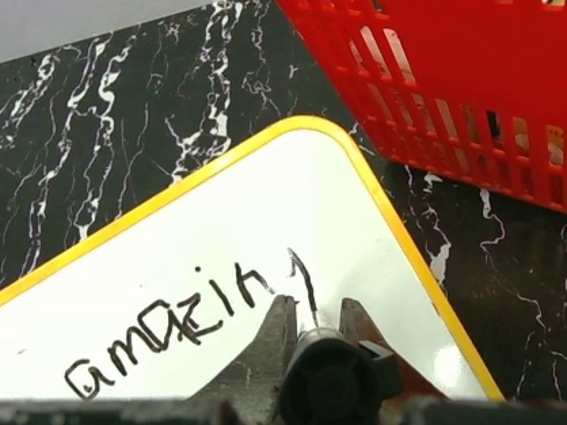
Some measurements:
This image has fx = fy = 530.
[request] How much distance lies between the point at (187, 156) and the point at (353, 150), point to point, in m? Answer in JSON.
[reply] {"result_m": 0.309}
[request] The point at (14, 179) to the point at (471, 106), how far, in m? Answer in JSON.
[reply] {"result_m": 0.490}
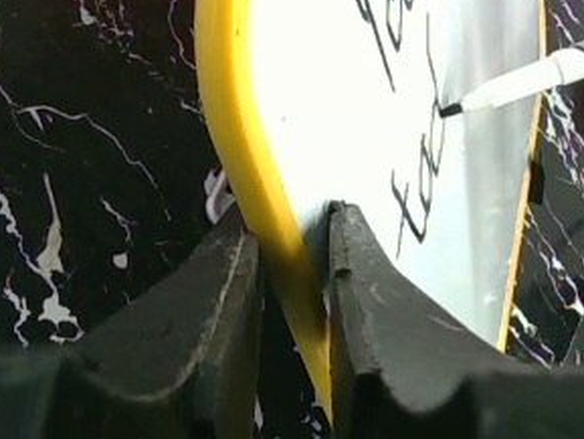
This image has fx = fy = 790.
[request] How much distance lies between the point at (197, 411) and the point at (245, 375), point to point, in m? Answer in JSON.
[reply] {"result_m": 0.043}
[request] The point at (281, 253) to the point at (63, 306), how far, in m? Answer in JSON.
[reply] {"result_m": 0.147}
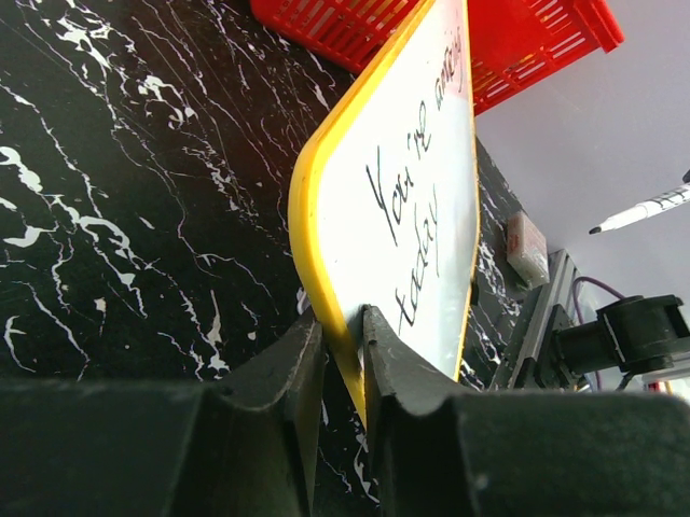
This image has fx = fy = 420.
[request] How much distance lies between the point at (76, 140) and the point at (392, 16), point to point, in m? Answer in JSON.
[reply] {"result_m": 0.345}
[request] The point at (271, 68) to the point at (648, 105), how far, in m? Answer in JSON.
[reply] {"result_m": 0.598}
